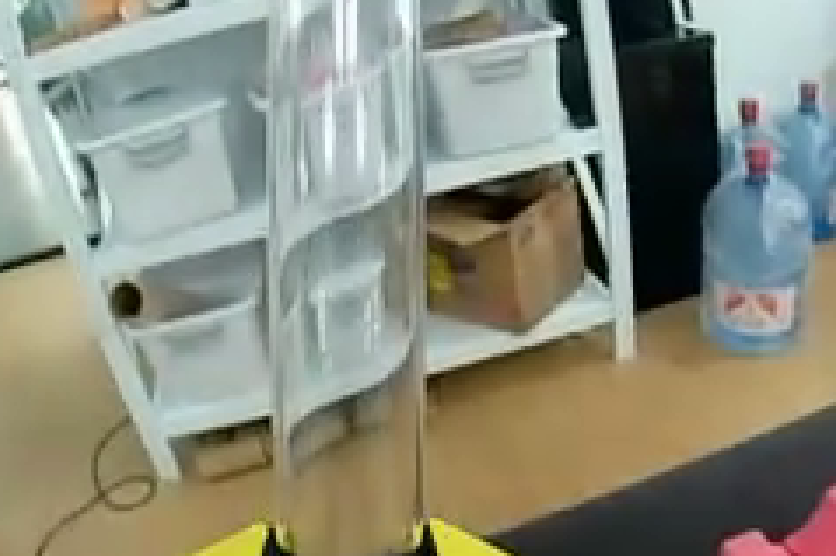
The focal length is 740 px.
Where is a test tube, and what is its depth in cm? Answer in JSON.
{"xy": [341, 33], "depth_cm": 9.2}
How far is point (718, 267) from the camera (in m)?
1.61
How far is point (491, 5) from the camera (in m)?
1.83
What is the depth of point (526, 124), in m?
1.46
